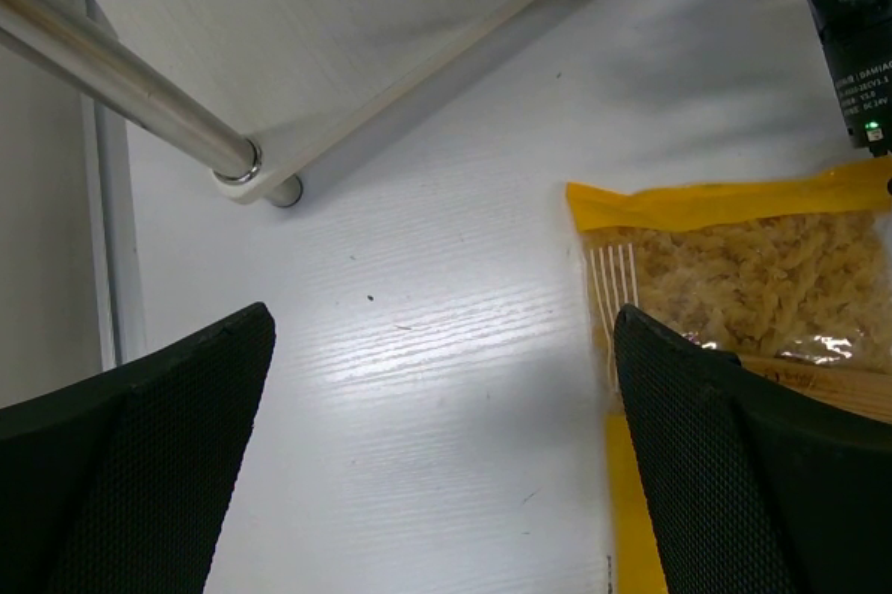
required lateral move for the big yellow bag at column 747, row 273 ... Right.
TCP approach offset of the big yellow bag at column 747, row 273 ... 11.3 centimetres.
